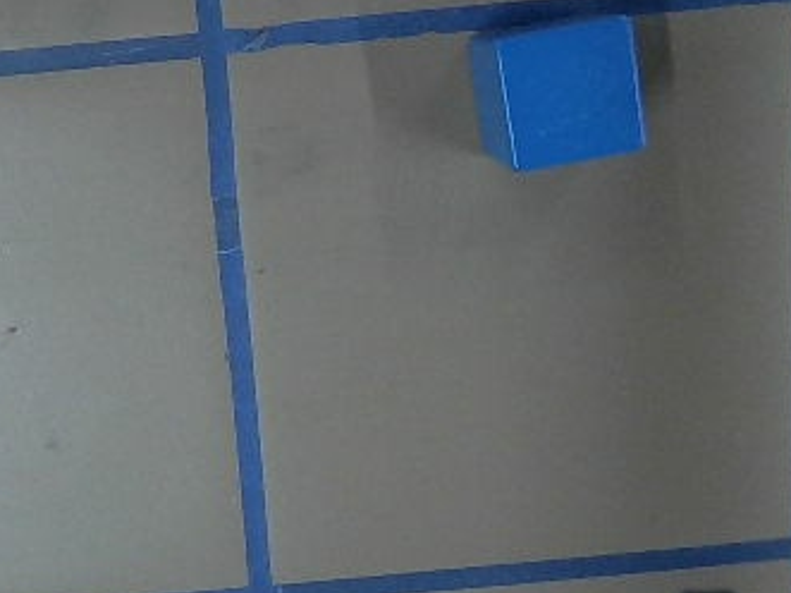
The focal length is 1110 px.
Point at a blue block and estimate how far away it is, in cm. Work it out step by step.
Pixel: (560, 89)
Edge pixels: (549, 27), (568, 164)
Size in the image = √((568 − 549)² + (164 − 27)²) = 138 px
Real size ≈ 5.0 cm
Depth = focal length × real size / size in the image = 1110 × 5.0 / 138 = 40.2 cm
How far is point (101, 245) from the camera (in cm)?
45.7
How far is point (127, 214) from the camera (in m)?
0.455
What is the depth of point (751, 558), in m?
0.486
